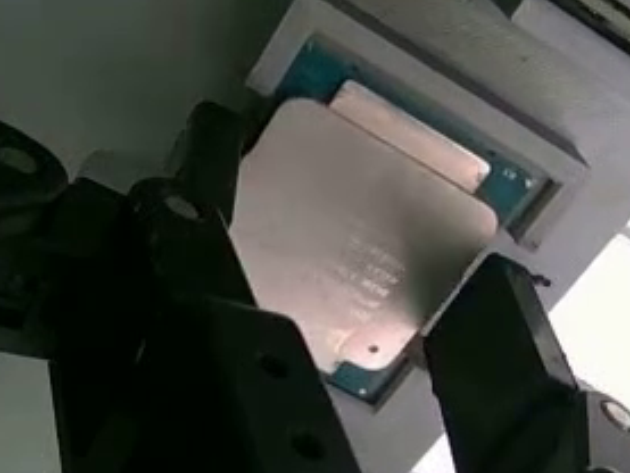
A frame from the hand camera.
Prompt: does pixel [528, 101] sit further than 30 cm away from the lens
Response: No.

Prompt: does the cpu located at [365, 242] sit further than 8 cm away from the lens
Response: Yes.

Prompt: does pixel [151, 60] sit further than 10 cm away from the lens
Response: Yes.

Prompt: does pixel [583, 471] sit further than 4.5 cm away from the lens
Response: Yes.

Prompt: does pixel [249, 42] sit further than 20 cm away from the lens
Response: No.

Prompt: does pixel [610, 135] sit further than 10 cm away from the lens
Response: Yes.

